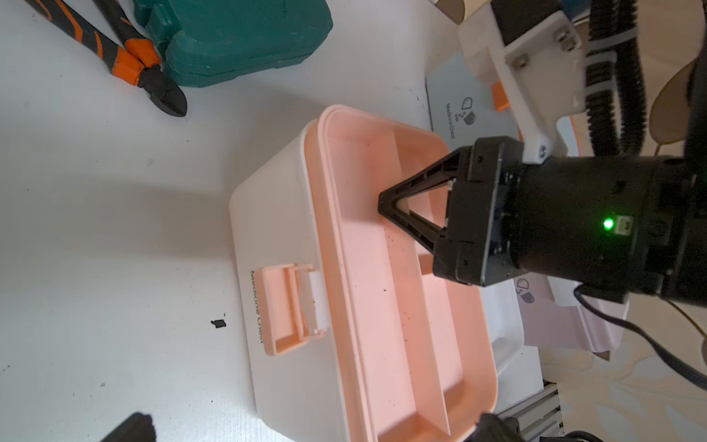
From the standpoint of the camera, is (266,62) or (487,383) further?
(266,62)

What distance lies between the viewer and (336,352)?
0.602 feet

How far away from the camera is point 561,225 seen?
0.554 ft

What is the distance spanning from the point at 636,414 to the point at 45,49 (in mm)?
956

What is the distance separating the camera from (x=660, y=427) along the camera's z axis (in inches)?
23.94

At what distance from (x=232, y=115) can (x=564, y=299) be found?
1.626 feet

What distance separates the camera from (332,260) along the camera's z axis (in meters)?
0.185

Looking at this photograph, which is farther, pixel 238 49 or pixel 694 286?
pixel 238 49

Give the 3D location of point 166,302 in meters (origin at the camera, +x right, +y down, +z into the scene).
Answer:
(-0.150, 0.061, 0.239)

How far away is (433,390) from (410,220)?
0.121m

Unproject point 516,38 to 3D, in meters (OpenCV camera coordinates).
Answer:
(0.087, -0.092, 0.195)

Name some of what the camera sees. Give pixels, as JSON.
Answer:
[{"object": "white kit", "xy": [279, 399]}]

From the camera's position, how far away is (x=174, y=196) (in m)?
0.262

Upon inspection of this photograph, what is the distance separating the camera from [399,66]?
54.5cm

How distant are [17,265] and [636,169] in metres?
0.345

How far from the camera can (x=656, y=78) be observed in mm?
676

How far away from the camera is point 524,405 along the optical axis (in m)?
0.601

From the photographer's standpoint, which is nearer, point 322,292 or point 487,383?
point 322,292
